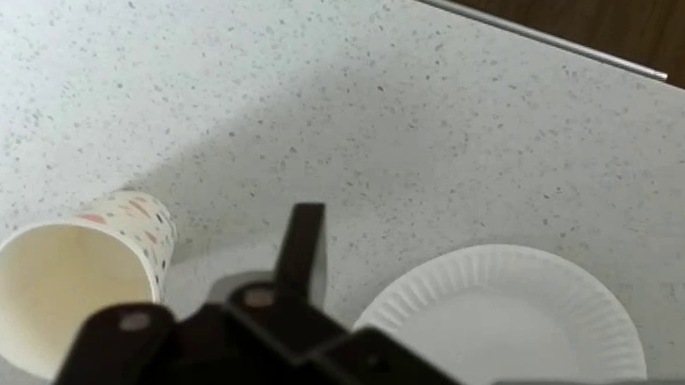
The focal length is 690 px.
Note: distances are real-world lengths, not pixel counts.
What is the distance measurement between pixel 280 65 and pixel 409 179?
112 mm

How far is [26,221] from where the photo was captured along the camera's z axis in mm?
456

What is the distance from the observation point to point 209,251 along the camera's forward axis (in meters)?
0.465

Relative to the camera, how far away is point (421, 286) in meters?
0.466

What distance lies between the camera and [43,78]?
1.417 feet

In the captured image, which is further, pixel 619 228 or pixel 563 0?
pixel 563 0

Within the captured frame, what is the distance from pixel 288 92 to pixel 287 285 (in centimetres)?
32.3

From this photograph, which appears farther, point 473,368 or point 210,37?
point 473,368

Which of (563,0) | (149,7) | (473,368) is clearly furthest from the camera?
(563,0)

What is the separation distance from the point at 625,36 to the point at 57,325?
1236 millimetres

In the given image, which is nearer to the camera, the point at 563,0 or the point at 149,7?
the point at 149,7

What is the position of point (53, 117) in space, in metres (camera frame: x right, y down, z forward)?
(-0.179, -0.047, 0.438)

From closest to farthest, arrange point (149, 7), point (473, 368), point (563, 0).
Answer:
point (149, 7) → point (473, 368) → point (563, 0)

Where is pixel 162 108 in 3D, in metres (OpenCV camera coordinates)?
(-0.113, -0.053, 0.439)

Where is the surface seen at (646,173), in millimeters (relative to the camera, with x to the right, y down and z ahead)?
(205, -13, 456)

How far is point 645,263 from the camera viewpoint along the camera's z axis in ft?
1.552

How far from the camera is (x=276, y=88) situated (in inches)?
17.19

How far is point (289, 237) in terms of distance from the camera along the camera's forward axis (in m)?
0.143

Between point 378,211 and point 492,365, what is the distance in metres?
0.140

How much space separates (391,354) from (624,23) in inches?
54.45

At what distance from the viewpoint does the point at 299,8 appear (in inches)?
16.71

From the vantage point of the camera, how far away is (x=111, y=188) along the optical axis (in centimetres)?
45.1

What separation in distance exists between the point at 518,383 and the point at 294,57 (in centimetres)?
27.7
